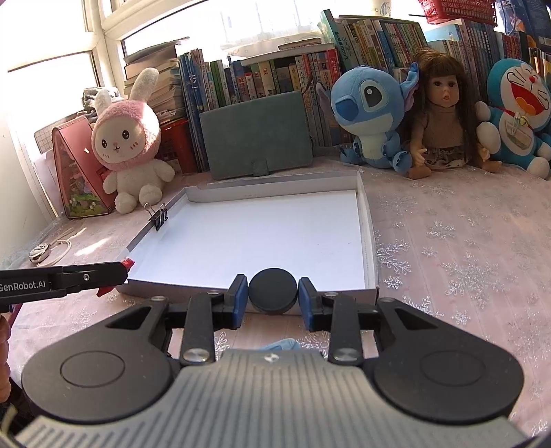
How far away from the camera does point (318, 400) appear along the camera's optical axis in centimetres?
4.1

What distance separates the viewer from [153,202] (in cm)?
49.0

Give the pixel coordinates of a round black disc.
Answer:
[273,291]

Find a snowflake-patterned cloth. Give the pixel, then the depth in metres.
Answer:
(465,258), 0.219 metres

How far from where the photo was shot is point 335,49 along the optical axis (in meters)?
0.421

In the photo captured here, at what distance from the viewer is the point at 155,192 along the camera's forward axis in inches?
19.20

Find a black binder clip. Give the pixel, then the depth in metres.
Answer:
(160, 219), 0.368 metres

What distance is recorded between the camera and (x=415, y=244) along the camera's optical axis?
0.847ft

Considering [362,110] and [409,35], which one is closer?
[362,110]

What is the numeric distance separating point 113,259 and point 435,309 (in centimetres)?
43.0

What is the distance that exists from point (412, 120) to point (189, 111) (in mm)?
476

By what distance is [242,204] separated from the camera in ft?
1.334

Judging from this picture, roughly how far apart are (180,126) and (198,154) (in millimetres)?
84

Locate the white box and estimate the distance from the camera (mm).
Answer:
(367, 221), 271 mm

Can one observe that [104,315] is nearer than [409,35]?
Yes

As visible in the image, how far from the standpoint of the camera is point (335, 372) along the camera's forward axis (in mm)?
50

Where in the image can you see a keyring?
(40, 253)

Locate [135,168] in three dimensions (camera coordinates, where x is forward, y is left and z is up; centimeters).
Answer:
(48.5, 29.1, 10.8)

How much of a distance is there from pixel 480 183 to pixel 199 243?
458mm

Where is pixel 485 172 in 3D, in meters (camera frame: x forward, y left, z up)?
(0.346, -0.391, 0.086)

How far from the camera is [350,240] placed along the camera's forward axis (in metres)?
0.284

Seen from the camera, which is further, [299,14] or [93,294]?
[299,14]
